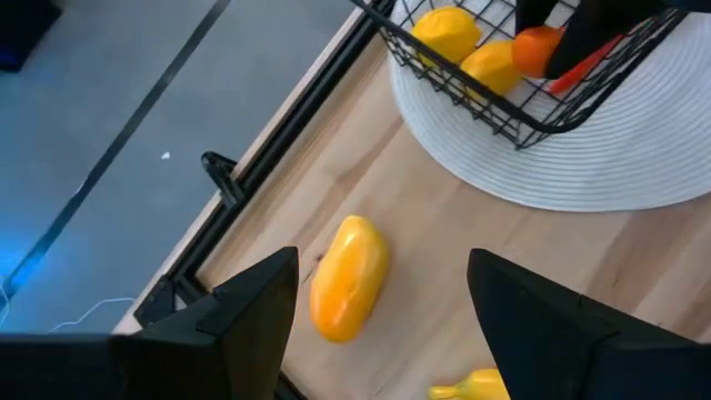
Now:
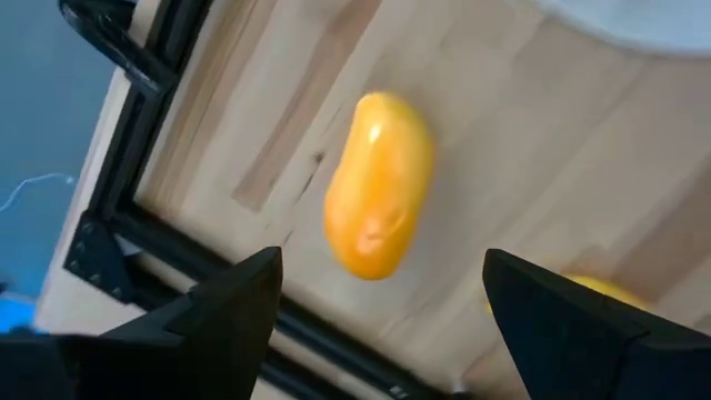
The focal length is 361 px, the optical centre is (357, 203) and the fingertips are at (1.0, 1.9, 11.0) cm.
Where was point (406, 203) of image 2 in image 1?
[363, 284]
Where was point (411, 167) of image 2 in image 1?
[368, 261]
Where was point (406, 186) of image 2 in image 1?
[364, 272]
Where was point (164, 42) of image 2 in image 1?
[246, 180]
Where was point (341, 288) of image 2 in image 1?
[316, 363]
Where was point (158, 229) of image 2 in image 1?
[203, 294]
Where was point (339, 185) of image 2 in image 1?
[322, 270]
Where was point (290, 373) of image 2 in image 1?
out of view
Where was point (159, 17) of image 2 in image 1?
[248, 167]
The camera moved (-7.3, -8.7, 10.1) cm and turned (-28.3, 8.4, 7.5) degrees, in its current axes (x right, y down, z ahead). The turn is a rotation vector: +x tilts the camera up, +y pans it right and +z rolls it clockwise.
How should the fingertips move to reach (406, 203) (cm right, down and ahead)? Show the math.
In image 1: (363, 284)
Lens distortion: small
Corrected for the turn = (363, 284) rotated by (28.3, -8.4, -7.5) degrees = (307, 104)
Shift in x = 307 − 406 = -99 px
Pixels from centre = 307 − 357 = -50 px
Depth = (focal length × move right − pixels from centre × move ahead) ÷ shift = (361 × (-7.3) − (-50) × 10.1) ÷ (-99) = (-2635.3 − (-505)) ÷ (-99) = -2130.3 ÷ (-99) = 21.5 cm
Right of the camera = (x − centre x) × depth ÷ focal length = (406 − 357) × 21.5 ÷ 361 = 2.9 cm
Down from the camera = (y − centre y) × depth ÷ focal length = (203 − 203) × 21.5 ÷ 361 = 0.0 cm
From the fingertips = (right, down, depth) − fingertips = (2.9, 0.0, 21.5) − (1.0, 1.9, 11.0) = (1.9, -1.9, 10.5) cm
Between the fingers? no
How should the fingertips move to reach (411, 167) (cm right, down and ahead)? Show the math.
In image 1: (368, 261)
Lens distortion: small
Corrected for the turn = (368, 261) rotated by (28.3, -8.4, -7.5) degrees = (309, 79)
Shift in x = 309 − 411 = -102 px
Pixels from centre = 309 − 357 = -48 px
Depth = (focal length × move right − pixels from centre × move ahead) ÷ shift = (361 × (-7.3) − (-48) × 10.1) ÷ (-102) = (-2635.3 − (-484.8)) ÷ (-102) = -2150.5 ÷ (-102) = 21.1 cm
Right of the camera = (x − centre x) × depth ÷ focal length = (411 − 357) × 21.1 ÷ 361 = 3.2 cm
Down from the camera = (y − centre y) × depth ÷ focal length = (167 − 203) × 21.1 ÷ 361 = -2.1 cm
From the fingertips = (right, down, depth) − fingertips = (3.2, -2.1, 21.1) − (1.0, 1.9, 11.0) = (2.2, -4.0, 10.1) cm
Between the fingers? no
